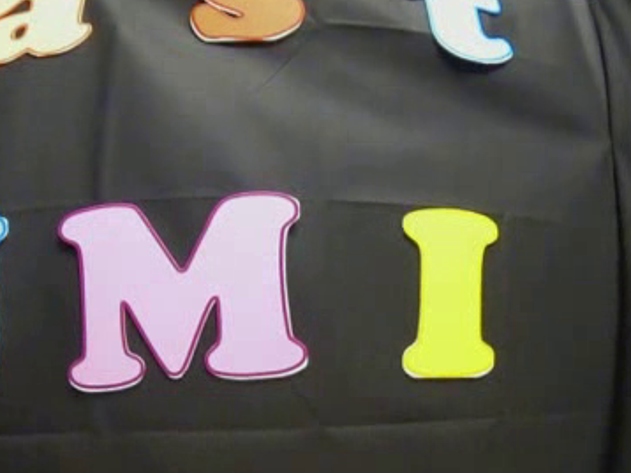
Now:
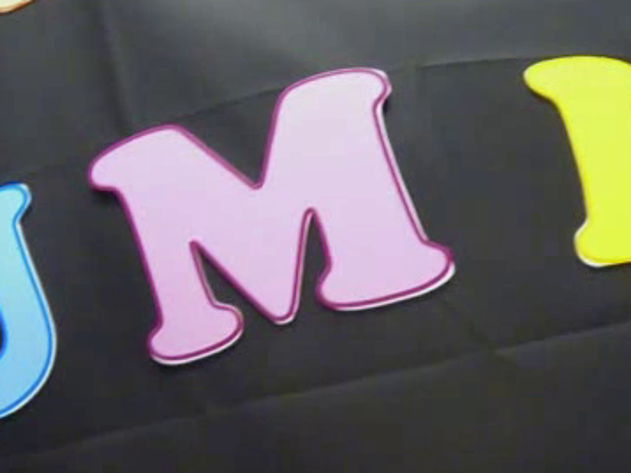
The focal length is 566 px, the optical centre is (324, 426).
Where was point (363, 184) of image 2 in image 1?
[258, 287]
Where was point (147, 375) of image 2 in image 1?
[61, 394]
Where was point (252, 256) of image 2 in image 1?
[164, 323]
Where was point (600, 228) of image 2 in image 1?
[424, 349]
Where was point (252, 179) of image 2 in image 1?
[180, 264]
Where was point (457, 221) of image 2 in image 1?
[319, 327]
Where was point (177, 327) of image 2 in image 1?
[94, 363]
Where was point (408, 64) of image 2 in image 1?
[320, 196]
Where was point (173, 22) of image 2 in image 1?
[162, 117]
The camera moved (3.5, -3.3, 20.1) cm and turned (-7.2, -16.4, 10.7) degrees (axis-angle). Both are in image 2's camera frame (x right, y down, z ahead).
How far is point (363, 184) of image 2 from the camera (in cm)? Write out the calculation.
In image 1: (258, 287)
Lens distortion: too large to triangulate
Depth by eye ≈ 54.6 cm
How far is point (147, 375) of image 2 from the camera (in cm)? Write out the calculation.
In image 1: (61, 394)
Lens distortion: too large to triangulate
Depth by eye ≈ 61.2 cm
